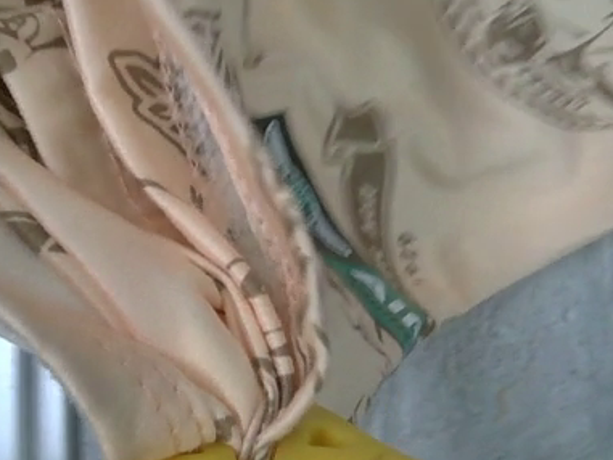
Q: What distance is the shirt at column 163, row 179 from the camera at?
A: 8.3cm, roughly.
Q: Say how far the shirt at column 163, row 179 is from the surface at column 32, row 333.
A: Straight line: 2.7cm.
Q: Which object has the greater depth, the surface at column 390, row 123 or the surface at column 16, row 245?
A: Farther: the surface at column 390, row 123
